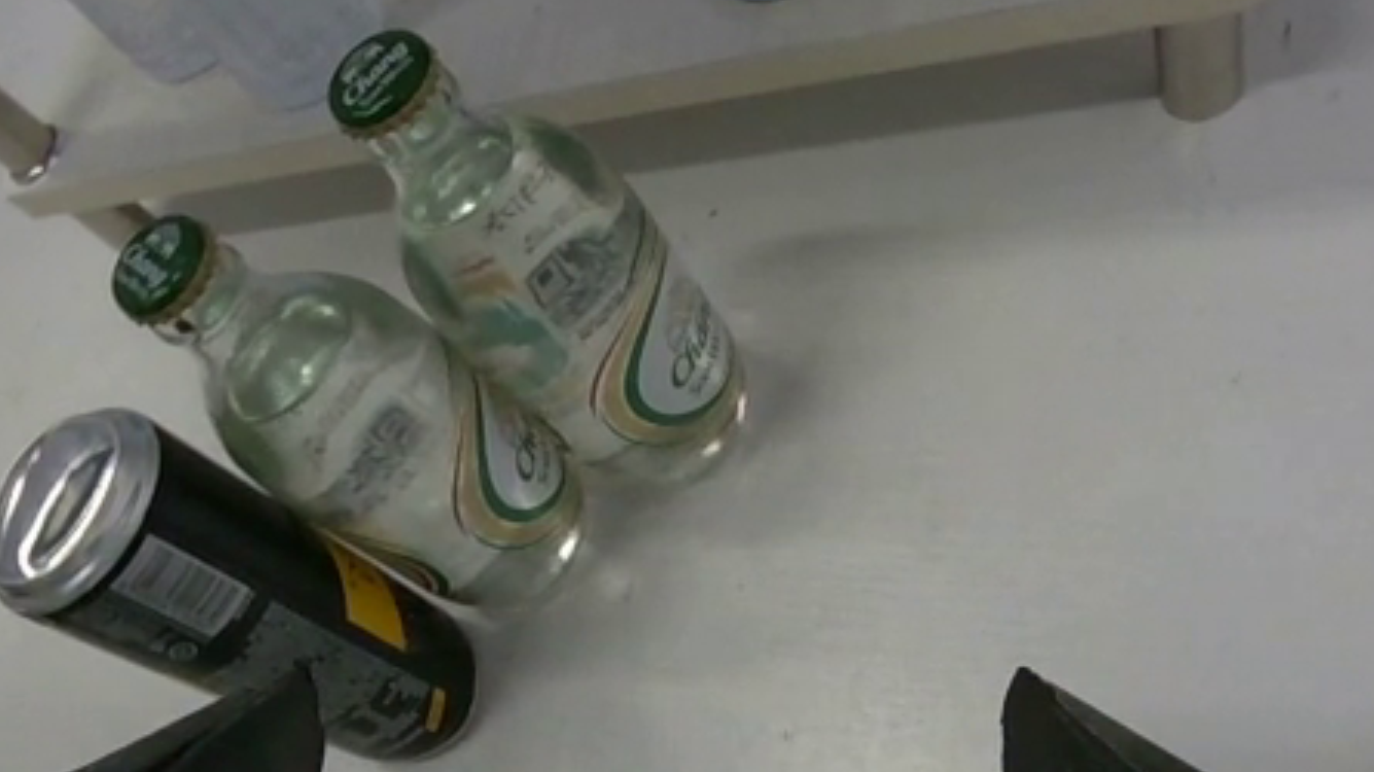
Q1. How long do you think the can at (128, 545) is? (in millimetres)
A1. 146 millimetres

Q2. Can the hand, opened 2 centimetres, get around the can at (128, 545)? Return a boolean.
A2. false

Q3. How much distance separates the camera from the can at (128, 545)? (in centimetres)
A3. 28.1 centimetres

